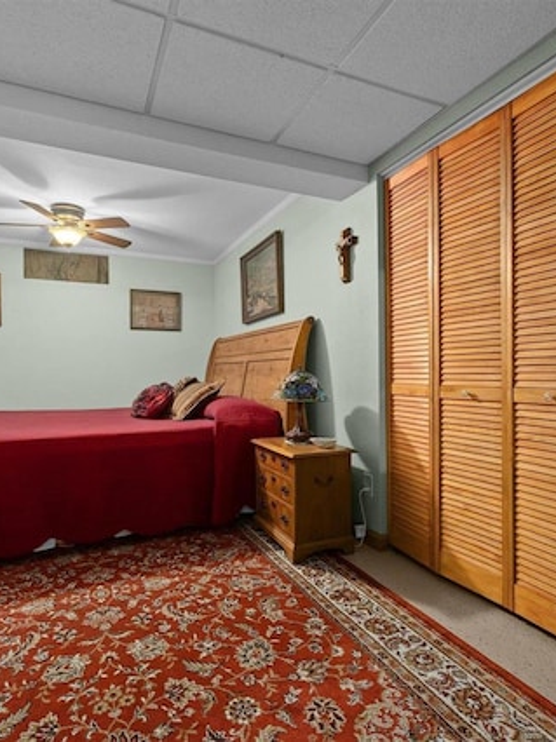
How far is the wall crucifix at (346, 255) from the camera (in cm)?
292.2
